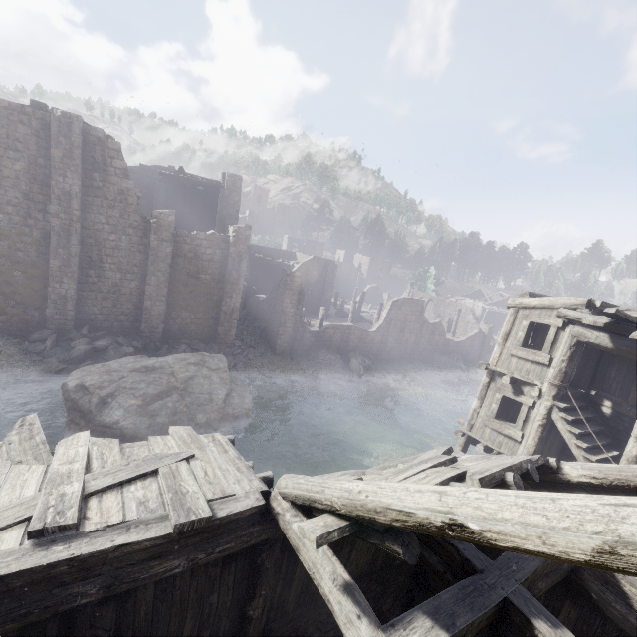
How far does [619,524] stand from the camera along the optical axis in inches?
76.2

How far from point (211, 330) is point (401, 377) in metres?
18.2

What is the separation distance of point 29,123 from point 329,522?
78.3 feet

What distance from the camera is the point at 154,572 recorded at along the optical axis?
4215 mm

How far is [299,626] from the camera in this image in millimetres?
6488

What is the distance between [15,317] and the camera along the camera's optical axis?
18.7 m

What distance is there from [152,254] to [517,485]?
21998 mm

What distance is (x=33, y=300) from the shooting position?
1881 centimetres

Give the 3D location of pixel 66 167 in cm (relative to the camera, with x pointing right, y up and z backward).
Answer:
(-1400, 837, -1767)

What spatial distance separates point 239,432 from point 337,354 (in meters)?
14.4

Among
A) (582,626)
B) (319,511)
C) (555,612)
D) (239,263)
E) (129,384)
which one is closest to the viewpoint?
(319,511)

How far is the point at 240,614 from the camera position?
549 cm

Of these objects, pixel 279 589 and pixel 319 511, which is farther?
pixel 279 589

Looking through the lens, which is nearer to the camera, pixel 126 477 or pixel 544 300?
pixel 126 477

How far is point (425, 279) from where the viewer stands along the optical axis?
72938mm

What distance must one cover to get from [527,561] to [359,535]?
296cm

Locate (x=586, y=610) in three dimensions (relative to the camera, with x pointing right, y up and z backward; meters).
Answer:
(4.68, -5.10, -5.56)

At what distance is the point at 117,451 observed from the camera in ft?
19.4

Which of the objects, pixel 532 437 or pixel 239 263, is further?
pixel 239 263

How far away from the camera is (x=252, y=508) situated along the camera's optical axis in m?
4.85

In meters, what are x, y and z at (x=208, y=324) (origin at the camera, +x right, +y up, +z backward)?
(-8.19, -0.48, -23.72)

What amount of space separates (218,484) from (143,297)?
1953 cm

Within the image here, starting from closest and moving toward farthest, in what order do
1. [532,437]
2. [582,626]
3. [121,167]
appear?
[582,626] < [532,437] < [121,167]
